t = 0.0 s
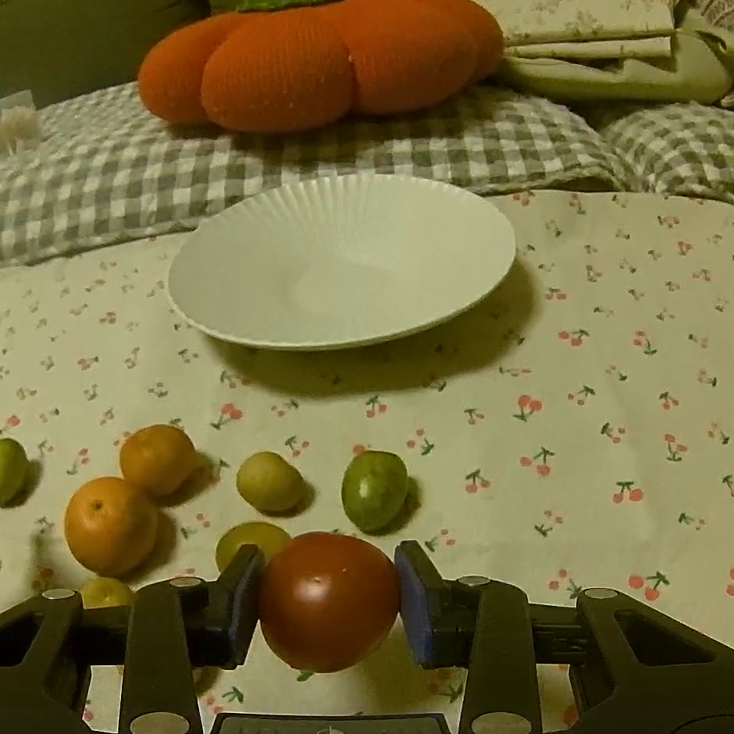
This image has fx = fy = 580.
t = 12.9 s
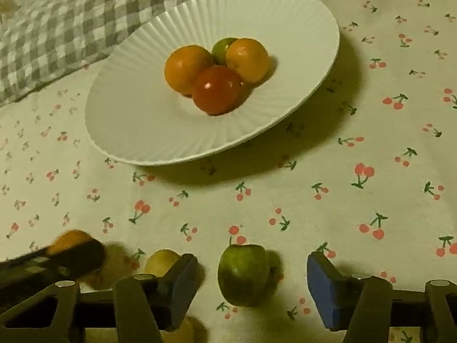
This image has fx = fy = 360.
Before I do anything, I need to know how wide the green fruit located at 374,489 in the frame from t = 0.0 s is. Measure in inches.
A gripper closing on the green fruit located at 374,489 in the frame from t = 0.0 s needs an opening of about 1.2 inches.
